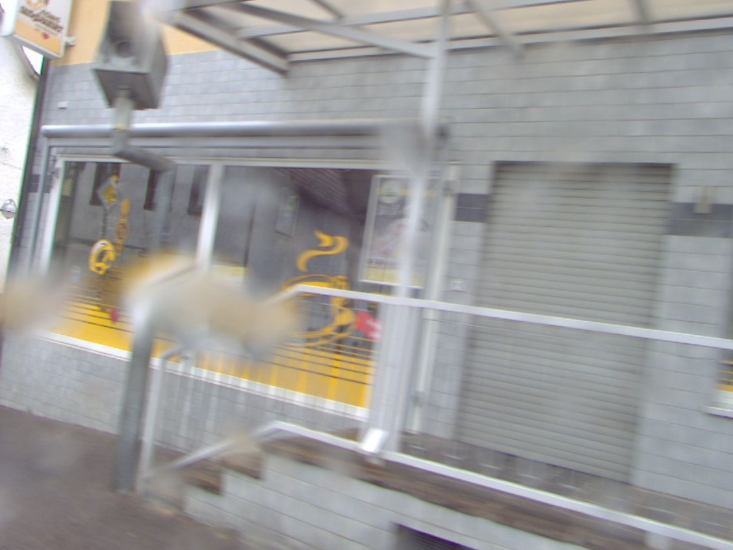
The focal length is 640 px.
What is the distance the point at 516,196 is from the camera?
15.8 feet

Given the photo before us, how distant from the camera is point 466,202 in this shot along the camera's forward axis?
16.1ft

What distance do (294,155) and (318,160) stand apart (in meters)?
0.27

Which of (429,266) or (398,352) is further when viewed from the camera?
(429,266)

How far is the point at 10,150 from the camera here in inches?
690

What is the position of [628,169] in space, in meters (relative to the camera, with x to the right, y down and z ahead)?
(1.80, -0.69, 4.47)

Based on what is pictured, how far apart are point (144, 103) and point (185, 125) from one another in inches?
82.4

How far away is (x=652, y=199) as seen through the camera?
4.39m

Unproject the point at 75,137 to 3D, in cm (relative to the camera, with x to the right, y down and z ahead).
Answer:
(-315, -143, 698)

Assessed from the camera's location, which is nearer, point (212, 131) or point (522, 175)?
point (522, 175)

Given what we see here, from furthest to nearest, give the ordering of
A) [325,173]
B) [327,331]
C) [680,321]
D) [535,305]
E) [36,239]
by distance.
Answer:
[327,331]
[36,239]
[325,173]
[535,305]
[680,321]

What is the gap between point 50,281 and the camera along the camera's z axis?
7333 mm

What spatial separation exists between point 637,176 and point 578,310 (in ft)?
3.14

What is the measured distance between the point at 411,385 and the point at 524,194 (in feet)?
6.42

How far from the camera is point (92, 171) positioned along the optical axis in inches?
304

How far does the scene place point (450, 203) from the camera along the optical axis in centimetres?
502

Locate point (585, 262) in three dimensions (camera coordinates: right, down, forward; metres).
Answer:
(1.54, -0.08, 4.55)

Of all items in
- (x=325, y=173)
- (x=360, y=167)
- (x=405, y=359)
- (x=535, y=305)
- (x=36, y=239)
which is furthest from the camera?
(x=36, y=239)

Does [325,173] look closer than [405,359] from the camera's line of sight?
No

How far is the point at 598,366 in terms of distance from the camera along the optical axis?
14.5ft

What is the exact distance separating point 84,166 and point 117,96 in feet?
11.9

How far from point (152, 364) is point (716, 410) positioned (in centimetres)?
368

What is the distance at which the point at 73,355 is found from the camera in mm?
6763
